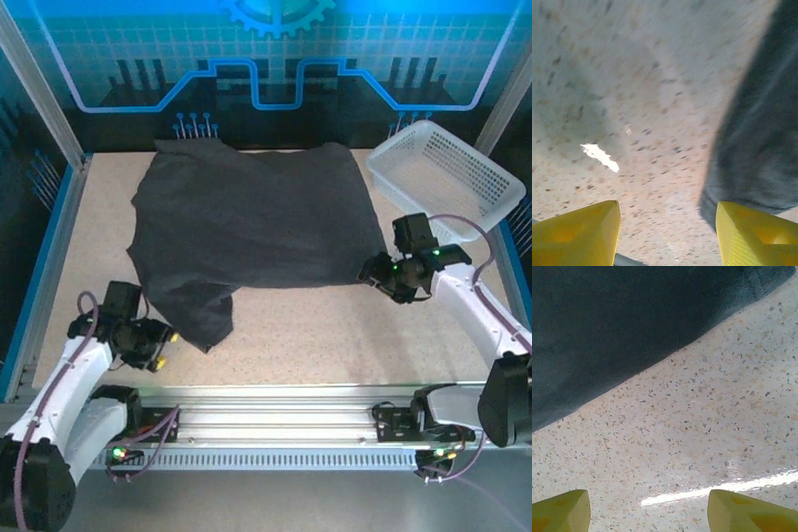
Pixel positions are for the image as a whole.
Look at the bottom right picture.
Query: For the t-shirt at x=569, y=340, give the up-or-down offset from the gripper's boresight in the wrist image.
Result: Up 3.6 centimetres
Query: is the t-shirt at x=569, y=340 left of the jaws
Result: Yes
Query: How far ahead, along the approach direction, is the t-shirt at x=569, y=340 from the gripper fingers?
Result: About 13.6 centimetres
